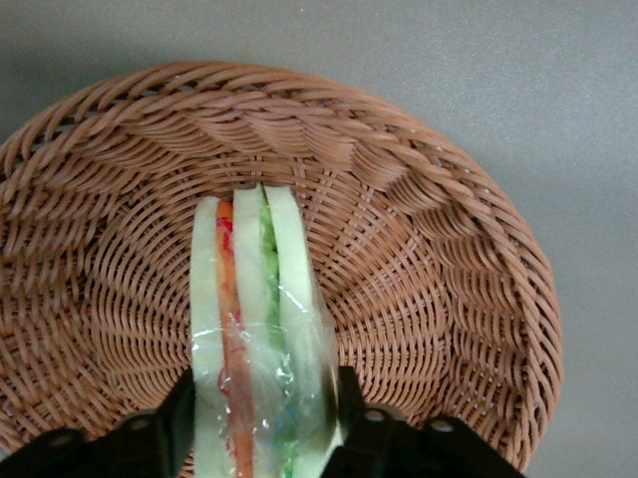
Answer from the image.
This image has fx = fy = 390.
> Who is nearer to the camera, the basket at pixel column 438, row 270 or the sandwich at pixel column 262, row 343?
the sandwich
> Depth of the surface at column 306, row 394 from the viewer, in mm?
approximately 141 mm
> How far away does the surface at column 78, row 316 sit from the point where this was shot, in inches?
approximately 8.9 in
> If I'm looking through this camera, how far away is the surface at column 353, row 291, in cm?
approximately 20.7 cm
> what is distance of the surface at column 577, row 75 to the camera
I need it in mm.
approximately 176 mm
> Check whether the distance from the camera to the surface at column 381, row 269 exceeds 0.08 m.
yes
